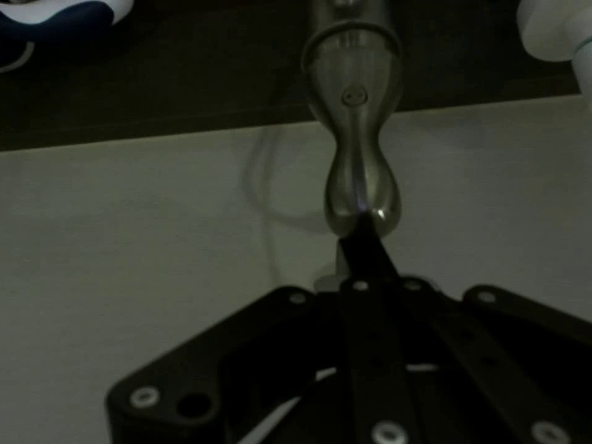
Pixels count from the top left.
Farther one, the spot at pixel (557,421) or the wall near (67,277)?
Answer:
The wall near (67,277)
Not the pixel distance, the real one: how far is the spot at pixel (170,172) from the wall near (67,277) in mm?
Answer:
About 108 millimetres
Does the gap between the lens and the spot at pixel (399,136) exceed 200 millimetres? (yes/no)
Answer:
Yes
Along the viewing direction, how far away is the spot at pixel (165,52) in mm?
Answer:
About 360 millimetres
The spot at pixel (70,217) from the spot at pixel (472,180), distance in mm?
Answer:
About 297 millimetres
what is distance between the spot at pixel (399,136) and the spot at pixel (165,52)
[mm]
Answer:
About 197 millimetres
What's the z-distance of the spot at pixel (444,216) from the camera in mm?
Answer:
About 310 millimetres
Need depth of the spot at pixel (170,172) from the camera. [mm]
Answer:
About 345 millimetres
